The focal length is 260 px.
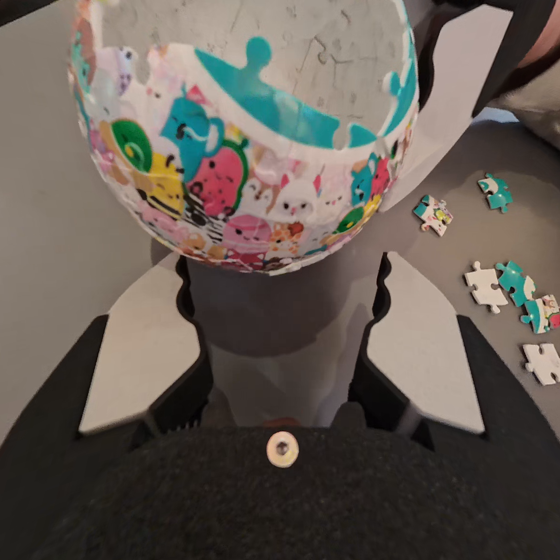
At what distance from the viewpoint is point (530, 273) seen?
0.686 ft

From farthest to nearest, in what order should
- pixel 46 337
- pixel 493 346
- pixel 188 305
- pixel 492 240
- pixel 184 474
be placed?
pixel 492 240
pixel 493 346
pixel 46 337
pixel 188 305
pixel 184 474

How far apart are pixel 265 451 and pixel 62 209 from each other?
18.5 centimetres

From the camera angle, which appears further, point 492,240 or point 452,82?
point 492,240

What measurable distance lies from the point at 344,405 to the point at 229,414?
0.105 meters

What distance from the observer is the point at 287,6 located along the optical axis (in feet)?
0.289

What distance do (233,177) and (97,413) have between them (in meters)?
0.062

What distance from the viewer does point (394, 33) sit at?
7.7 cm

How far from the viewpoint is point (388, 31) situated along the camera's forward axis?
78 mm

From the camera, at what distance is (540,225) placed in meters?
0.226

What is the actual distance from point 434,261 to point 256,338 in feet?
0.482

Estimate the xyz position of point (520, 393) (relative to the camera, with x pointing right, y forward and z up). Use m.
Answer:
(0.058, 0.062, -0.027)

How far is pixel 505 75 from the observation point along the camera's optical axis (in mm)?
106

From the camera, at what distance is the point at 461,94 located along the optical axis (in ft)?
0.361

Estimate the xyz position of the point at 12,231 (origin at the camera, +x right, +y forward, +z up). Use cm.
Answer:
(-15.2, 15.1, 2.8)

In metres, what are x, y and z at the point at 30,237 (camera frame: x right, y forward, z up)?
(-0.143, 0.152, 0.025)

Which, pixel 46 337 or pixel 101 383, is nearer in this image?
pixel 101 383

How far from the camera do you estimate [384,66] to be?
0.260ft

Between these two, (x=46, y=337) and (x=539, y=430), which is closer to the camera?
(x=539, y=430)

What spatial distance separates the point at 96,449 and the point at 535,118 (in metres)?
0.379

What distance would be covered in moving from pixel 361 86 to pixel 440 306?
0.079 meters

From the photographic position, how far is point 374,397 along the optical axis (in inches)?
2.79

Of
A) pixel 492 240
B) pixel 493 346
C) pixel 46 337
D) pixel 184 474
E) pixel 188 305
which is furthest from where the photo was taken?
pixel 492 240
